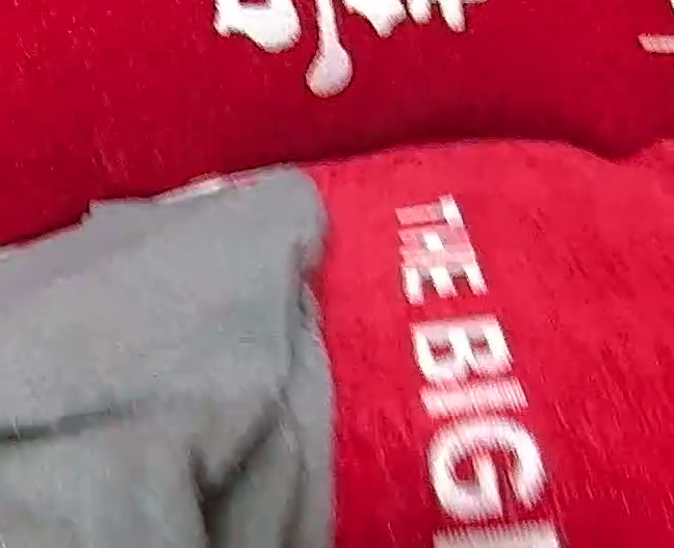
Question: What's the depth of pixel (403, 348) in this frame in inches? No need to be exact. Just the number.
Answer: 9

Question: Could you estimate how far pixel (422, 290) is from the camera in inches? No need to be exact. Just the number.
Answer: 10

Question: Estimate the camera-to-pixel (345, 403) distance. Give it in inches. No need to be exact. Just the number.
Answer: 8

